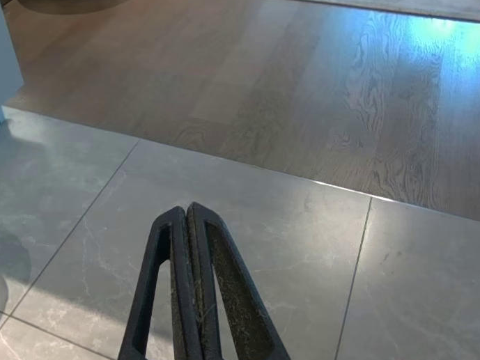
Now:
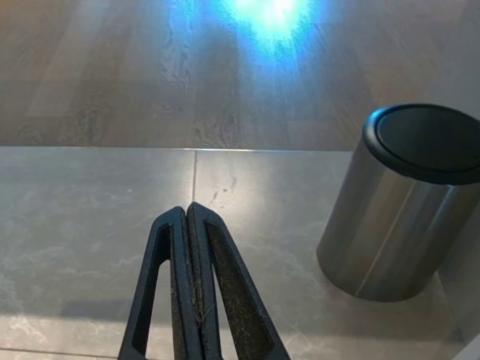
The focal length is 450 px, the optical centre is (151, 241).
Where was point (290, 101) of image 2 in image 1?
out of view
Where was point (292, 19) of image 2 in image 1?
out of view
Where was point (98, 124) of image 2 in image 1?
[265, 141]
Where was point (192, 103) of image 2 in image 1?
[375, 139]
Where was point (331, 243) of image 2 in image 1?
out of view
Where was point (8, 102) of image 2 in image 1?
[174, 98]
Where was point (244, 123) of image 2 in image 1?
[435, 177]
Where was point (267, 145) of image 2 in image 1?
[460, 210]
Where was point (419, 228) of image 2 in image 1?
out of view
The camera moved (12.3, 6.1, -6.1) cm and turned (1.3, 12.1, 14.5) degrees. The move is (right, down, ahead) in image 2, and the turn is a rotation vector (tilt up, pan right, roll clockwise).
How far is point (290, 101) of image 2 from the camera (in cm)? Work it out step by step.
Same point in image 1: out of view, so can't triangulate
Depth by eye ≈ 124.3 cm
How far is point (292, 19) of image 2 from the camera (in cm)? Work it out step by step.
Same point in image 1: out of view, so can't triangulate
Depth by eye ≈ 154.5 cm
